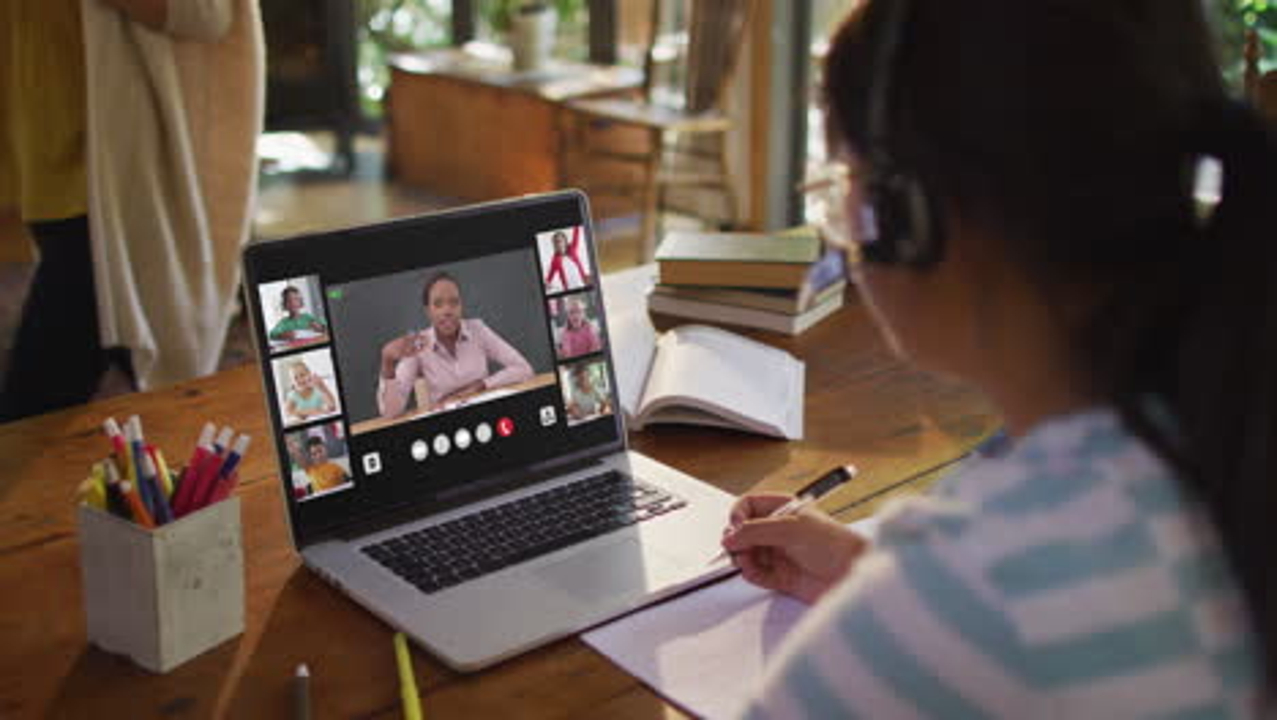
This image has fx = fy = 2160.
What would you say the width of the pencil holder seen at (162, 585) is?
(A) 0.2 m
(B) 0.1 m
B
How wide does the laptop seen at (467, 432) measure?
(A) 1.1 m
(B) 1.9 m
(C) 0.6 m
(D) 0.4 m
D
What is the true 3D distance from the headphone ear cup seen at (920, 227) to the open notebook seen at (705, 377)?
(A) 0.7 m
(B) 1.2 m
A
Taking depth into account, what's the distance between the laptop seen at (467, 432) and the pen in hand seen at (806, 497)?
(A) 0.1 m
(B) 0.3 m
B
Judging from the image, how far is the laptop keyboard seen at (519, 530) from the pencil holder seen at (162, 585)? A rough figure will do.
0.3 m.
